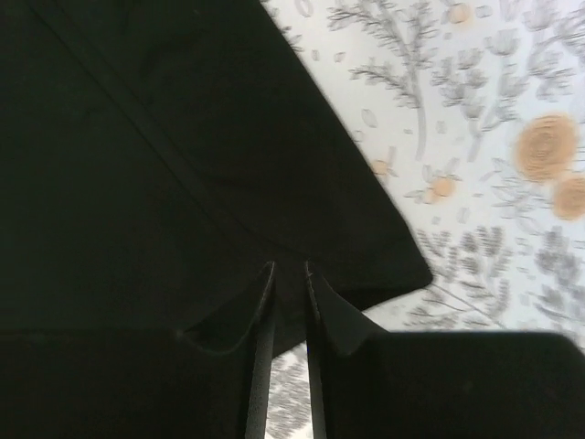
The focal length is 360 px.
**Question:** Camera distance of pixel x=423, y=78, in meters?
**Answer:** ~0.198 m

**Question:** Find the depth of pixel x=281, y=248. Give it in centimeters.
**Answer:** ~22.1 cm

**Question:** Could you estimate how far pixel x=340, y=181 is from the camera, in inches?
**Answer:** ~8.2 in

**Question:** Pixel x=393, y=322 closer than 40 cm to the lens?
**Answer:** yes

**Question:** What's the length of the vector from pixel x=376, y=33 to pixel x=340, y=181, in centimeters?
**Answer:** ~8.1 cm

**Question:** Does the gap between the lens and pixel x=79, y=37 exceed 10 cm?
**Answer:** yes

